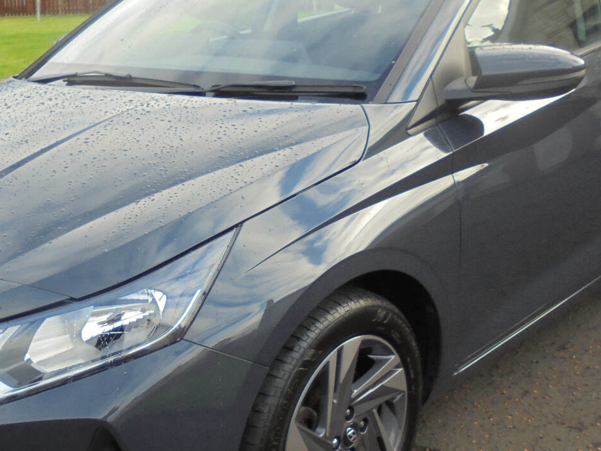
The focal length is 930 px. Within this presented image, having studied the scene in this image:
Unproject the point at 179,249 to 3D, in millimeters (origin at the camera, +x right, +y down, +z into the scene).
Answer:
(-269, 53, 2043)

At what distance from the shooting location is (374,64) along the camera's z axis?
2.77 m

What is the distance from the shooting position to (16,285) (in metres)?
1.96

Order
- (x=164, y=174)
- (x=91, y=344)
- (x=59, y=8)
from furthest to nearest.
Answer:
1. (x=59, y=8)
2. (x=164, y=174)
3. (x=91, y=344)

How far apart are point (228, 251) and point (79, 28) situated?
2144mm

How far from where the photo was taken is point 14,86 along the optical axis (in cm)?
334

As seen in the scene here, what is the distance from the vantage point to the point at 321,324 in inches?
88.3

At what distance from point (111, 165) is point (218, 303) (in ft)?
1.93

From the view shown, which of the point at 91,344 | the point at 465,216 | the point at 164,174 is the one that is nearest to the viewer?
the point at 91,344

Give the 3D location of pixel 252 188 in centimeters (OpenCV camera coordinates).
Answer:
(-12, -9, 224)

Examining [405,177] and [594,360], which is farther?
[594,360]

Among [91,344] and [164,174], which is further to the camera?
[164,174]

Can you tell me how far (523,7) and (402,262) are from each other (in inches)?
45.8

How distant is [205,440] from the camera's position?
202 cm

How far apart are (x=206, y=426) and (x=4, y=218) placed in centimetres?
71

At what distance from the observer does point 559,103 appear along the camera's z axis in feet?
10.3

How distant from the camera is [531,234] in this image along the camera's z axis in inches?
120

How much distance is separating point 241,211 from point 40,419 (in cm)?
66

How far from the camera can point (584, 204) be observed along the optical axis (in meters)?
3.31

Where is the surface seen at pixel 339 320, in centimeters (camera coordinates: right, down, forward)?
(9, 23, 228)

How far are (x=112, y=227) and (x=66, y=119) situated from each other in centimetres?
83

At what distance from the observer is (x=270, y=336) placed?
210 cm
